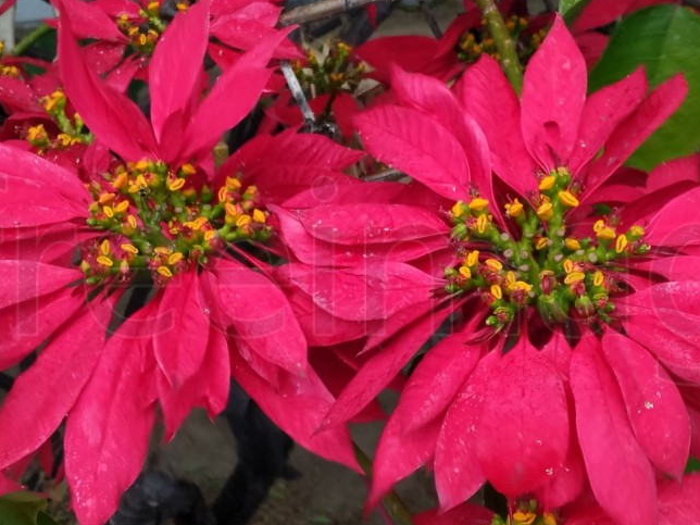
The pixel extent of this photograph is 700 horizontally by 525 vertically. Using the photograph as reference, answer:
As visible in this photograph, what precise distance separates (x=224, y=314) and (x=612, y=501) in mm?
140

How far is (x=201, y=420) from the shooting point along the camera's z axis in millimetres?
1127

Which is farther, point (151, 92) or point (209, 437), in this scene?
point (209, 437)

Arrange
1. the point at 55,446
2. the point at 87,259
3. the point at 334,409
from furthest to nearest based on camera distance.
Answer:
the point at 55,446 → the point at 87,259 → the point at 334,409

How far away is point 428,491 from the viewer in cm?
103

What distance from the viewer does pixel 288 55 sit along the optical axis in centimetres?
34

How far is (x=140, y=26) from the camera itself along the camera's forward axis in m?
0.44

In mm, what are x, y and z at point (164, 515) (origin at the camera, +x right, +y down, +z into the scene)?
(-166, 227, 703)

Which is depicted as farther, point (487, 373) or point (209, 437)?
point (209, 437)

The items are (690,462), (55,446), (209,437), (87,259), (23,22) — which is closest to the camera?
(87,259)

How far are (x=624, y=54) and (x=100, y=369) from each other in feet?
0.90

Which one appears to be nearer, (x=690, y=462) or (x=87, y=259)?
(x=87, y=259)

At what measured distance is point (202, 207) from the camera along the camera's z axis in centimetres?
31

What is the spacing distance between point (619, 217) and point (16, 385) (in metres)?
0.23

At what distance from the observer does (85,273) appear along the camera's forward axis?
0.97 feet

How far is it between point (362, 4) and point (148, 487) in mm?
481

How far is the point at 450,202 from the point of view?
0.31 meters

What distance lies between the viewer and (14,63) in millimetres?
475

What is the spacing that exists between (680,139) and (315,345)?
7.5 inches

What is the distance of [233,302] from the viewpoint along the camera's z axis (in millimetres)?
272

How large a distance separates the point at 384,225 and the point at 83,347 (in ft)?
0.38

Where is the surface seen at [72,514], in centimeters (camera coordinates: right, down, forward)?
(-36, 33, 101)

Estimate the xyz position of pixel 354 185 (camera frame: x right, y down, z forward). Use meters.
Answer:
(0.00, -0.03, 0.31)
